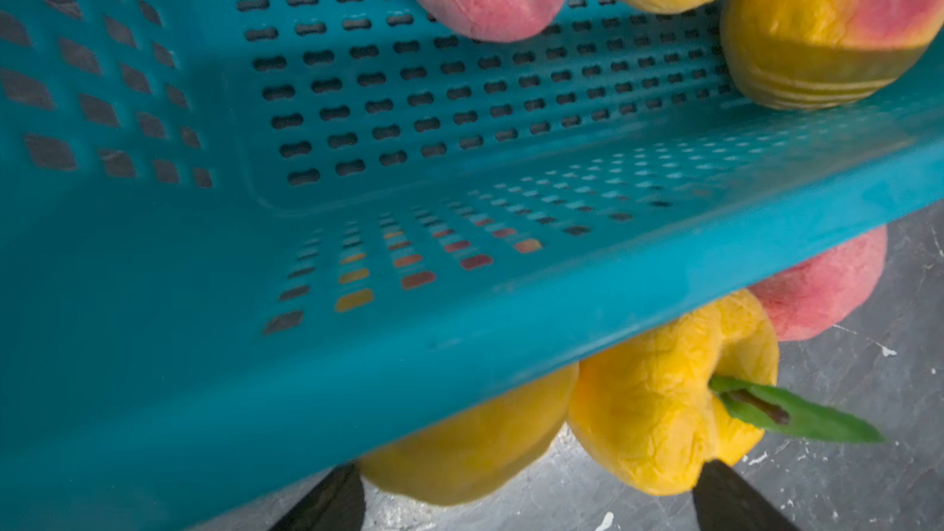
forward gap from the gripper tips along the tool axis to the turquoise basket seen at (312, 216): 0.06 meters.
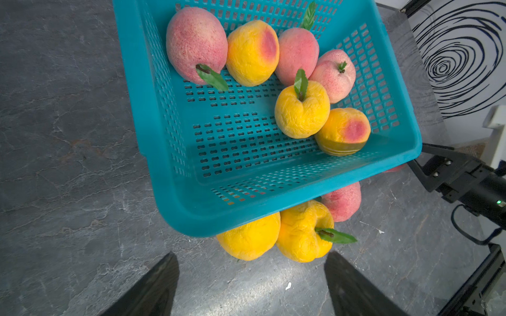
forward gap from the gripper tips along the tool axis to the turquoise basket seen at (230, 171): 0.15 meters.
